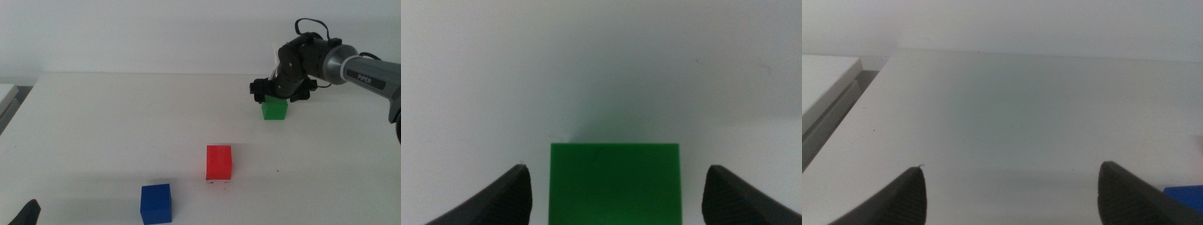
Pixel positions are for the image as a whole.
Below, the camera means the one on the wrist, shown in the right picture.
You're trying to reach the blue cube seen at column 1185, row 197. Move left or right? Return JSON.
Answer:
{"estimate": "right"}
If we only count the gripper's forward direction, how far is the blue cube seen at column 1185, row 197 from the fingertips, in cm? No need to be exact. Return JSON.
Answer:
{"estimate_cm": 11}
